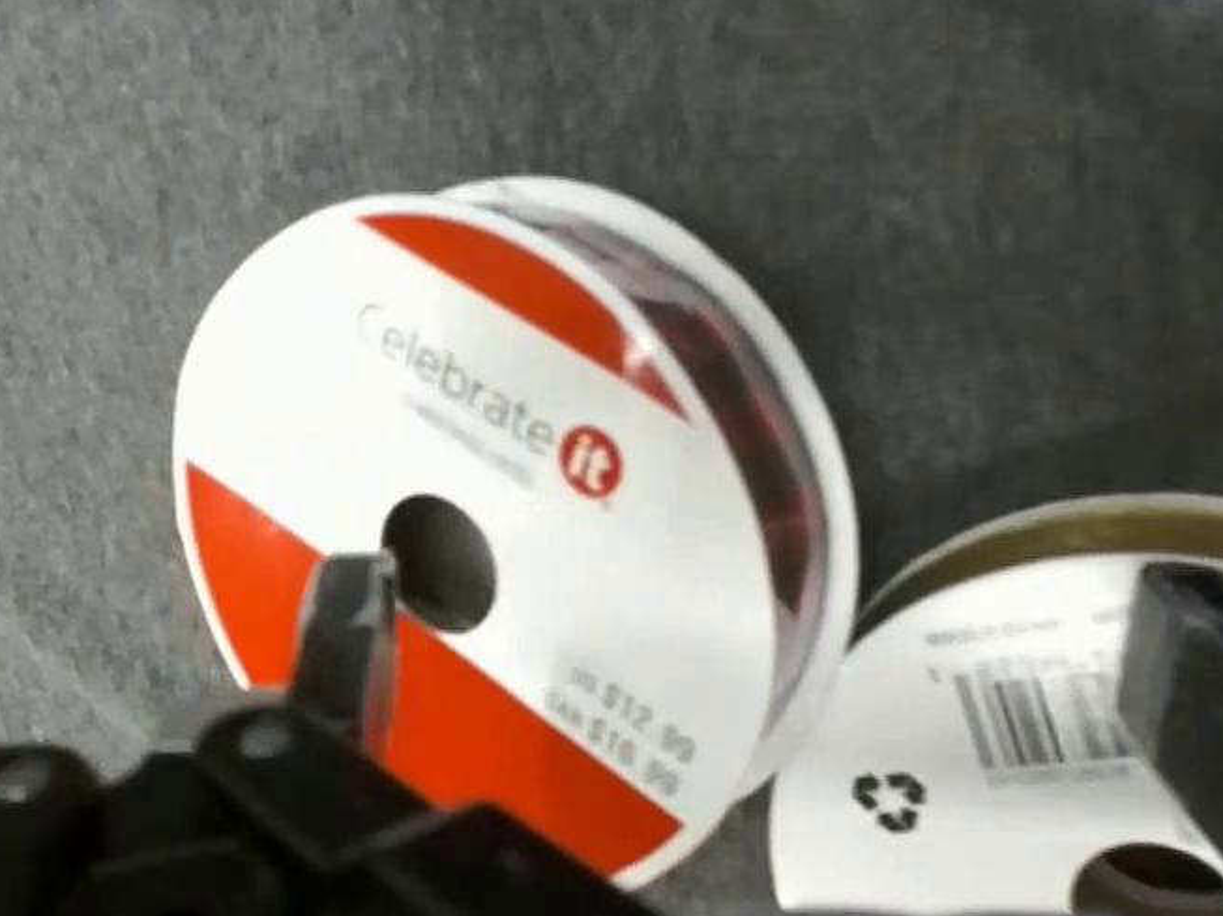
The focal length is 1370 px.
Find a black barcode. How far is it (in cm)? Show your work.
Pixel: (1034, 703)
Opposite edges: (966, 719), (1111, 703)
Size in the image = √((1111 − 966)² + (719 − 703)²) = 146 px
True size ≈ 1.7 cm
Distance = focal length × true size ÷ size in the image = 1370 × 1.7 ÷ 146 = 16.0 cm
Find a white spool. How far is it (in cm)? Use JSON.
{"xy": [435, 366], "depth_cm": 17.3}
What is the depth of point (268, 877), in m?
0.11
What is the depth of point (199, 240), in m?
0.23
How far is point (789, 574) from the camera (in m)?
0.17
